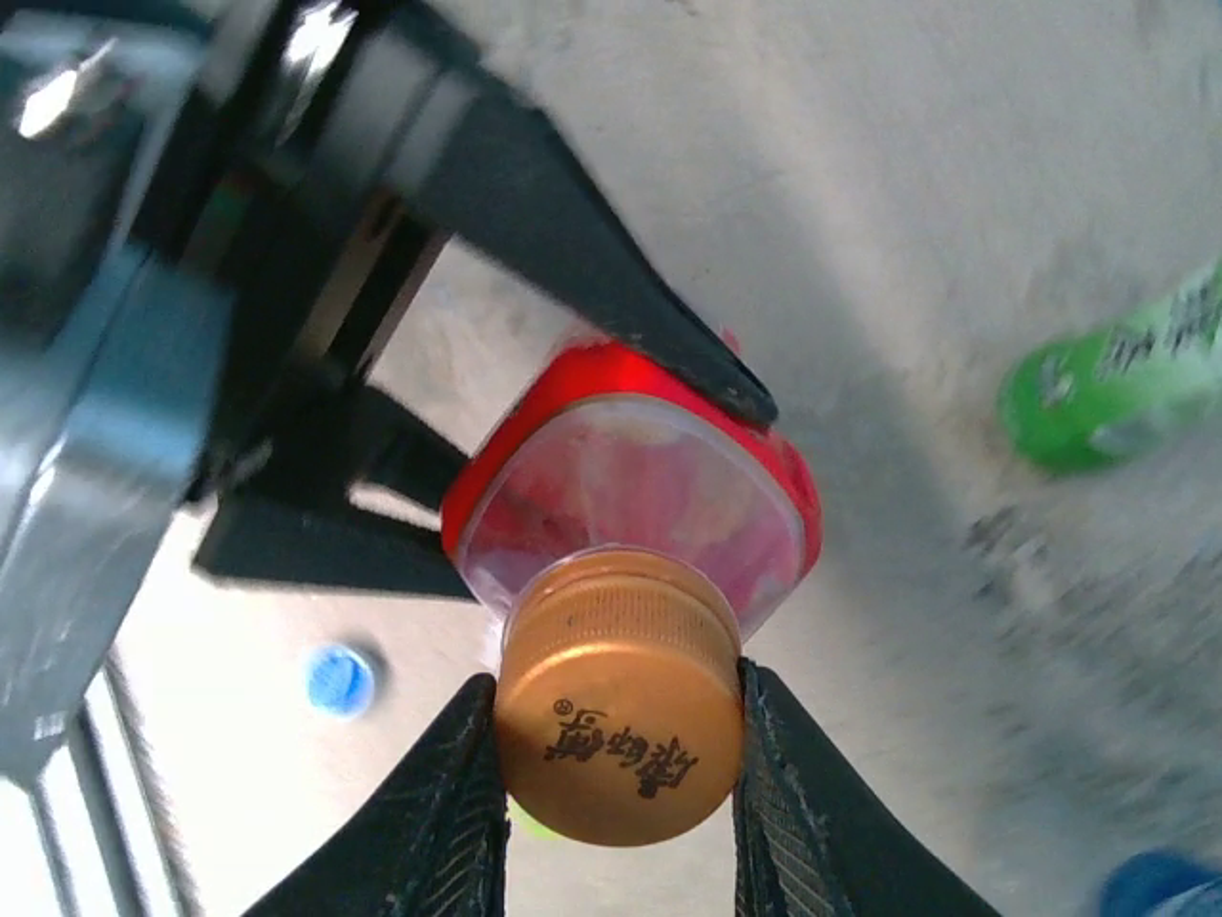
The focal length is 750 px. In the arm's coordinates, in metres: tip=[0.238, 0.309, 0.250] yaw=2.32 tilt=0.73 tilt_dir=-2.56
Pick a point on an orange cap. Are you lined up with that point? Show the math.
Orange cap: pixel (623, 711)
Where the gripper would land, going straight down: (622, 709)
Gap right in the image ≈ -0.002 m
Gap up in the image ≈ 0.001 m
Image right, in the arm's axes = (cos(yaw), sin(yaw)) = (cos(2.32), sin(2.32)) = (-0.681, 0.732)
Image up, in the arm's axes = (-sin(yaw), cos(yaw)) = (-0.732, -0.681)
Move = gap right · image right + gap up · image up = -0.002 · (-0.681, 0.732) + 0.001 · (-0.732, -0.681) = (0.001, -0.002) m
Target = tip + move = (0.238, 0.309) + (0.001, -0.002) = (0.239, 0.307) m
Distance to move = √(0.001² + (-0.002)²) = 0.002 m
Lined up (within 0.02 m)? 0.002 < 0.02, so yes
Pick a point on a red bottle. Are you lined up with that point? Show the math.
Red bottle: pixel (650, 482)
Where the gripper would land, going straight down: (622, 709)
Gap right in the image ≈ 0.007 m
Gap up in the image ≈ 0.033 m
Image right, in the arm's axes = (cos(yaw), sin(yaw)) = (cos(2.32), sin(2.32)) = (-0.681, 0.732)
Image up, in the arm's axes = (-sin(yaw), cos(yaw)) = (-0.732, -0.681)
Move = gap right · image right + gap up · image up = 0.007 · (-0.681, 0.732) + 0.033 · (-0.732, -0.681) = (-0.029, -0.017) m
Target = tip + move = (0.238, 0.309) + (-0.029, -0.017) = (0.209, 0.292) m
Distance to move = √((-0.029)² + (-0.017)²) = 0.034 m
Lined up (within 0.02 m)? 0.034 ≥ 0.02, so no
